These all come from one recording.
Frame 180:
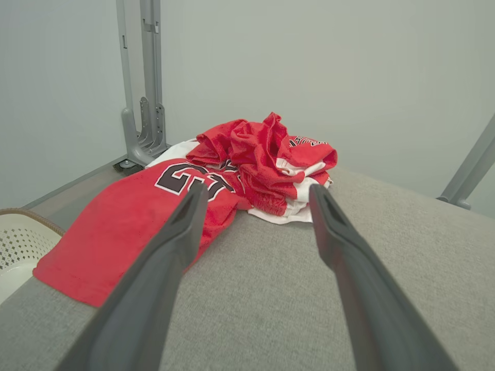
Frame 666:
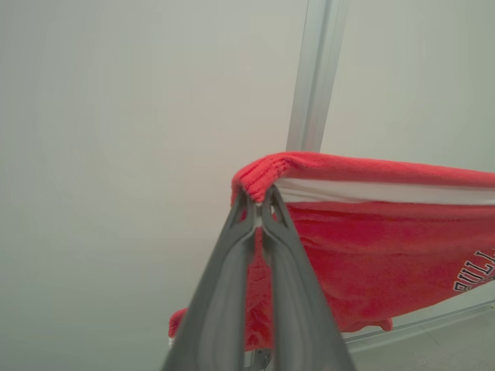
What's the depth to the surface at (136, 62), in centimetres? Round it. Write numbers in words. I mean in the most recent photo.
Twenty-eight centimetres
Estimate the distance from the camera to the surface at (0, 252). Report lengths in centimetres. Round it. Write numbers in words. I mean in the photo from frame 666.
Twenty-nine centimetres
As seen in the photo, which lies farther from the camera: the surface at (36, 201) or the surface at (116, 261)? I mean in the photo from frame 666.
The surface at (116, 261)
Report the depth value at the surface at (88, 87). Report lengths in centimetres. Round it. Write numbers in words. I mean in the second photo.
Twenty-seven centimetres
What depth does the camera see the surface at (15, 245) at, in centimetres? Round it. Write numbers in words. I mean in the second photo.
Twenty-nine centimetres
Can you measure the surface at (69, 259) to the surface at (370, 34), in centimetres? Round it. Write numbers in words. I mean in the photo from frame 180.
Sixty-seven centimetres
